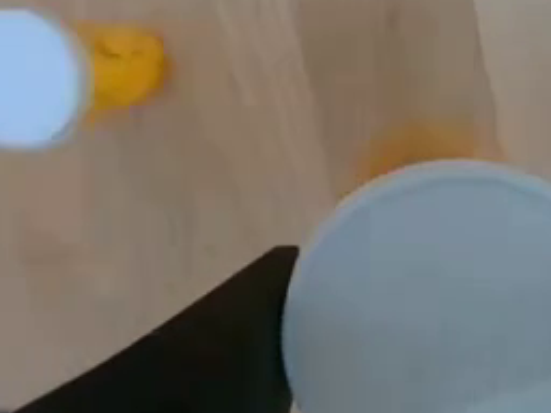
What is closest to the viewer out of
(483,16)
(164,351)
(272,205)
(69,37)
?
(164,351)

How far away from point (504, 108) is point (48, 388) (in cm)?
15.6

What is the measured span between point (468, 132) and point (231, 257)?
7.5cm

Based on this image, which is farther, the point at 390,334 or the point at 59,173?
the point at 59,173

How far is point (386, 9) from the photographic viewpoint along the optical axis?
177mm

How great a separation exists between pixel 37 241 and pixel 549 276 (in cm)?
16.3

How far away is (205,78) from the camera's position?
19.0 cm

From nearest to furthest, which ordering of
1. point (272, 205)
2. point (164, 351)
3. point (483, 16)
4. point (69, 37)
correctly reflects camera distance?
point (164, 351) → point (69, 37) → point (483, 16) → point (272, 205)

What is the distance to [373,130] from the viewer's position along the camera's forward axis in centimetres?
18.6

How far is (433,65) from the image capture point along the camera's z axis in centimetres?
17.9

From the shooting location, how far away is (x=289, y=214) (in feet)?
0.643

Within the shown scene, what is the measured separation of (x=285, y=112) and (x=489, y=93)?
55 mm

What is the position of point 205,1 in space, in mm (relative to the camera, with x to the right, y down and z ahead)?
(-18, -55, 185)

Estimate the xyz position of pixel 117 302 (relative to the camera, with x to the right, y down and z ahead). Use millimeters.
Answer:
(-44, 27, 211)

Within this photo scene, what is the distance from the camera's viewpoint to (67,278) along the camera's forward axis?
8.33 inches

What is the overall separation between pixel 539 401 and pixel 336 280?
0.097ft

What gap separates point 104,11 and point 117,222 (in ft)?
0.191

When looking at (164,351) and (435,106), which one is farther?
(435,106)

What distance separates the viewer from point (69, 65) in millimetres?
132

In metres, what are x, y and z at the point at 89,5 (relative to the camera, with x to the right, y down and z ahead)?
(-0.049, -0.054, 0.190)

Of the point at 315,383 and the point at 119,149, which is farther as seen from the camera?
the point at 119,149

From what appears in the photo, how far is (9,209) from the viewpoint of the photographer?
209 mm

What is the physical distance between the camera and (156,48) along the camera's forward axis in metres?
0.186
